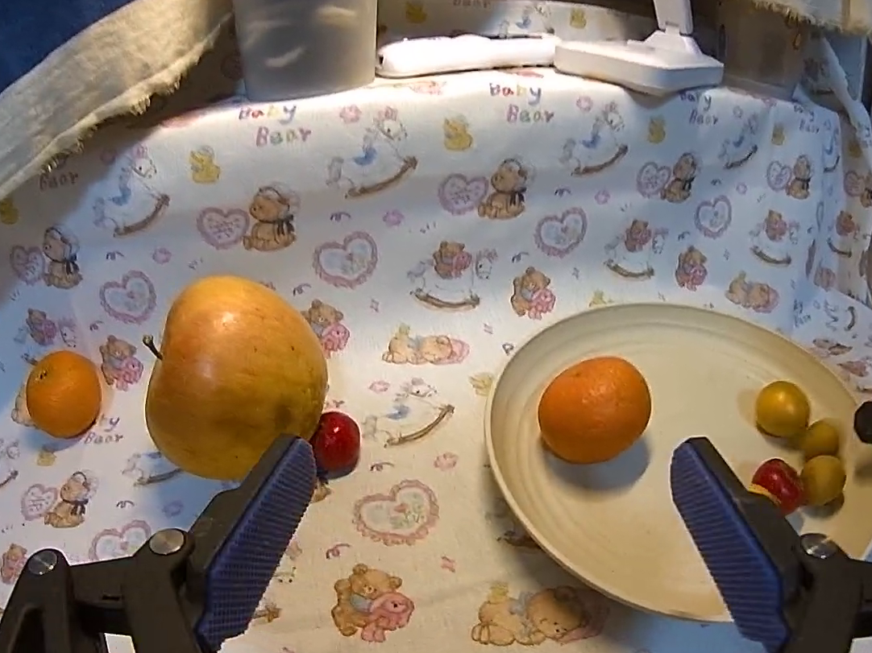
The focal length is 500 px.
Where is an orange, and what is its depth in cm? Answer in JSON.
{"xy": [595, 407], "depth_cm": 19.2}
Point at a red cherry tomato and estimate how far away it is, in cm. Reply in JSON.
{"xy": [336, 444], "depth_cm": 20.4}
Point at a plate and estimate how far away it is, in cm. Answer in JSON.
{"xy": [609, 524], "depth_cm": 18.7}
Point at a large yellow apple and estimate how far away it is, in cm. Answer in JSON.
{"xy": [238, 378], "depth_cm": 15.9}
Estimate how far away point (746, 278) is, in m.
0.36
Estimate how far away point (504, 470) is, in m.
0.19
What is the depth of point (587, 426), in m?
0.19
